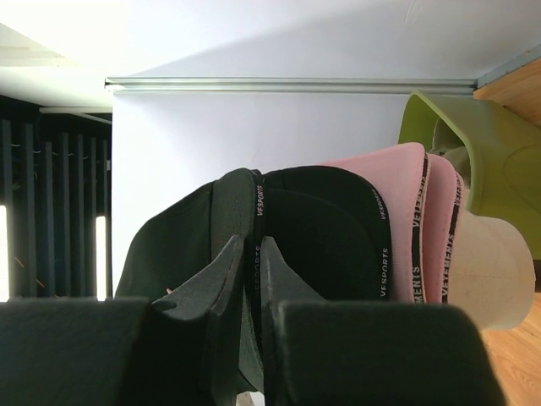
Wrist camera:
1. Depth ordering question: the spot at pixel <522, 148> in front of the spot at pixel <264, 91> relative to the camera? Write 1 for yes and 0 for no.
1
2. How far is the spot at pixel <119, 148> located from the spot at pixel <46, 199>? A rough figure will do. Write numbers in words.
One thousand five hundred seventy-four millimetres
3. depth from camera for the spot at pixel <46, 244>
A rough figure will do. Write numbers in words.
Two thousand one hundred forty-three millimetres
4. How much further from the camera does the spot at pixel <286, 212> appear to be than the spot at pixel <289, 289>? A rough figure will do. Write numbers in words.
Ninety-three millimetres
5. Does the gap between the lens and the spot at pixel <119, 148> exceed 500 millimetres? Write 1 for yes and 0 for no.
1
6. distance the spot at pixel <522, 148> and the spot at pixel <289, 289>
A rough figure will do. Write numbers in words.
Four hundred eighty-seven millimetres
